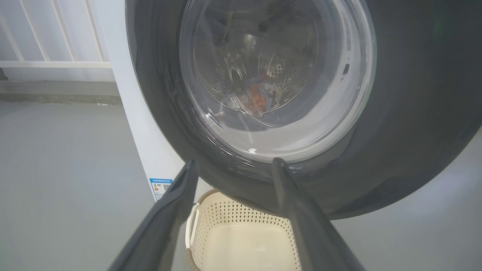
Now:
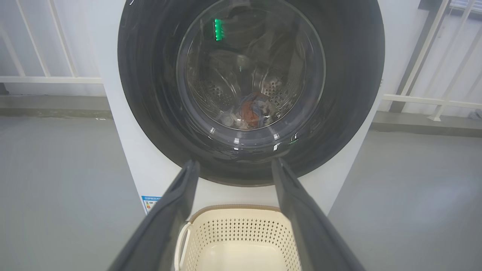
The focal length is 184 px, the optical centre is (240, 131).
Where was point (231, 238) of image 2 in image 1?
[237, 219]
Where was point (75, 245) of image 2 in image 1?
[86, 227]
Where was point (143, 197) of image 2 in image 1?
[151, 179]
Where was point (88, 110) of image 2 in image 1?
[89, 95]
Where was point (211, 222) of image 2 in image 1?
[218, 203]
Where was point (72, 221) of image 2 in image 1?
[81, 205]
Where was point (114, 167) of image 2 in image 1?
[120, 152]
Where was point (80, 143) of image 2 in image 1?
[84, 129]
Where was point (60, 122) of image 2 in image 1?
[62, 107]
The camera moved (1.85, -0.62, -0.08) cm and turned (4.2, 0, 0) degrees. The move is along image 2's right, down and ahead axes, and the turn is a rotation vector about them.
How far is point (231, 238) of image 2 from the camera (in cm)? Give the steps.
In image 1: (237, 219)
Lens distortion: small
Corrected for the turn = (237, 219) rotated by (-4.2, 0, 0) degrees = (237, 236)
Parallax in x = 237 − 231 = 6 px, too small to triangulate
Depth ≈ 53.2 cm
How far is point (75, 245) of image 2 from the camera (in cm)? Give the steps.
In image 1: (86, 227)
Lens distortion: too large to triangulate
Depth ≈ 49.6 cm
